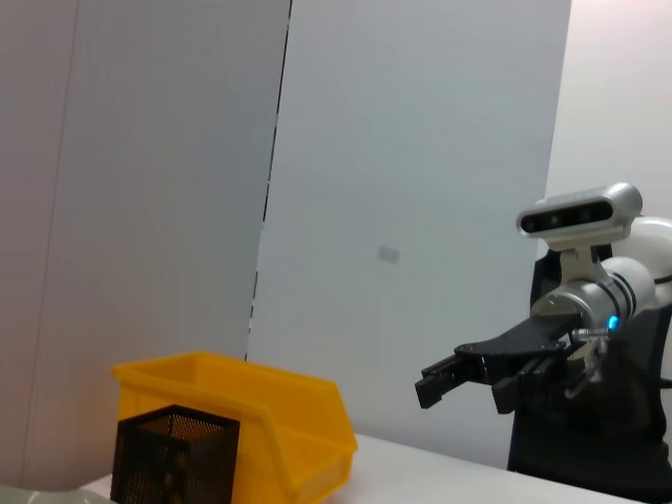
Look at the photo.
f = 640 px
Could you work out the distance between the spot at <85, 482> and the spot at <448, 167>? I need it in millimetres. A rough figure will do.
601 mm
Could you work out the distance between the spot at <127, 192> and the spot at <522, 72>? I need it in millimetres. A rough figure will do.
544 mm
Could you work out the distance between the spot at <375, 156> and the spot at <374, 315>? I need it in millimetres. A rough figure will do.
230 mm
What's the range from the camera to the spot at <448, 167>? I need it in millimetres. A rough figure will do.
899 mm
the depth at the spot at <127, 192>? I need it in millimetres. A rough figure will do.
688 mm
